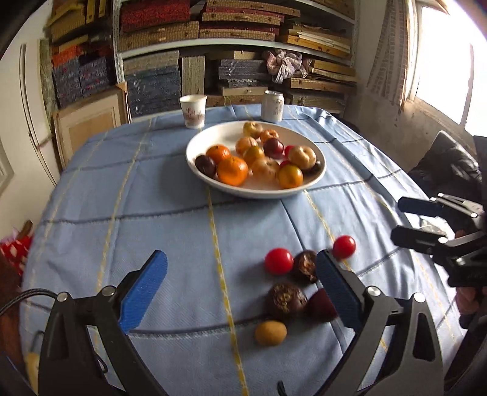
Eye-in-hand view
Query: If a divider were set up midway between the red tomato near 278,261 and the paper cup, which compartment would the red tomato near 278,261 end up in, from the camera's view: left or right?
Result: right
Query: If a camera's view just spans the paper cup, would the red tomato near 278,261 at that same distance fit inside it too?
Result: yes
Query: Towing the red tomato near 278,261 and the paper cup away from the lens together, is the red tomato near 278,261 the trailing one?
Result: yes
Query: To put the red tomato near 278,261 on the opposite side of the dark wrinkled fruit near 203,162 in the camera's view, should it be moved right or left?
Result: left
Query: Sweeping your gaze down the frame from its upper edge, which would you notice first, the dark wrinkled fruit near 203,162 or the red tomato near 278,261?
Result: the dark wrinkled fruit
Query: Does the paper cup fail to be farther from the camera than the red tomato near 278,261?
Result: no
